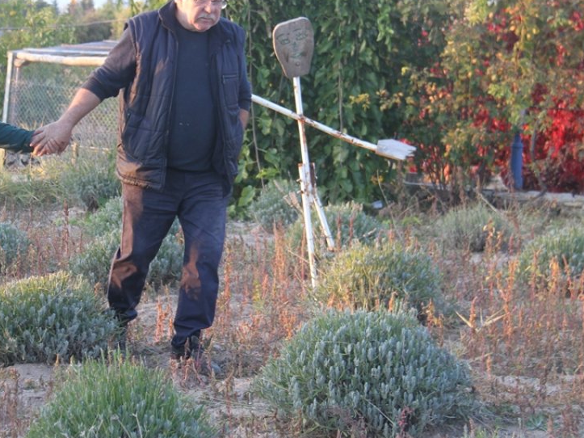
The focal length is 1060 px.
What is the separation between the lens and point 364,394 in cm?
404

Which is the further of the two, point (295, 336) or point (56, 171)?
point (56, 171)

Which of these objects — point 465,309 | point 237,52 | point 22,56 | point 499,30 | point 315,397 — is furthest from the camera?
point 22,56

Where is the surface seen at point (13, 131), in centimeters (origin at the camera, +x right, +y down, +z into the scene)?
(-129, -41, 483)

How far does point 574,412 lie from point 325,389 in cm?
111

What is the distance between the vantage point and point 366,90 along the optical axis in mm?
9664

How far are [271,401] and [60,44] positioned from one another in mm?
16757

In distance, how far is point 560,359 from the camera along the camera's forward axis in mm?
5269

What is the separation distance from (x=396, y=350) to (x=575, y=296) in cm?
219

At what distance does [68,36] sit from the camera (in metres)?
20.5

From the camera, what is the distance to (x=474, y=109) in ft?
31.9

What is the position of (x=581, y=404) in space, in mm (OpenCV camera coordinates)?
(1225, 785, 4575)

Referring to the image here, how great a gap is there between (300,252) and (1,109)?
33.6ft

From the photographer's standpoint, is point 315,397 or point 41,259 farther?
point 41,259

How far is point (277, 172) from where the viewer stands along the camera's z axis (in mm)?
9555

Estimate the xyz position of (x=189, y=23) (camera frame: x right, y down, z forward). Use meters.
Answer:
(-0.45, -0.86, 4.64)

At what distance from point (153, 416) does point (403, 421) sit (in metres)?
0.98

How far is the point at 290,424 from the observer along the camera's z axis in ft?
13.6

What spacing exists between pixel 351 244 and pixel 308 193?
45 centimetres

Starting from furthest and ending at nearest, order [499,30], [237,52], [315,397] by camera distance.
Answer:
[499,30] → [237,52] → [315,397]

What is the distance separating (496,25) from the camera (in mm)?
9427

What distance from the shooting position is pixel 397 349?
13.5 ft
